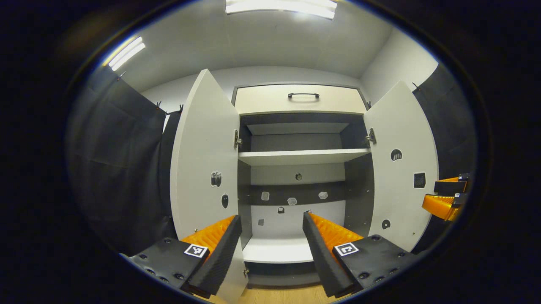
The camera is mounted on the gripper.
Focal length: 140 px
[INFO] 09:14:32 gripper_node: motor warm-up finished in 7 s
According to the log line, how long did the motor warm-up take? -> 7 s
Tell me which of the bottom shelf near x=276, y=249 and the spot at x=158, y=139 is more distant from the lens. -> The spot at x=158, y=139
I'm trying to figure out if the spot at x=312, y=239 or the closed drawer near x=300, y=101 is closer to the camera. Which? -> The spot at x=312, y=239
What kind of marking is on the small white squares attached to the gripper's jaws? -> Black-and-white square marker patterns
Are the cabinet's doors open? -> Yes, they are open
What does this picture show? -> A fisheye view of a two-jawed gripper with orange and black parts facing an open, mostly empty white and grey cabinet.
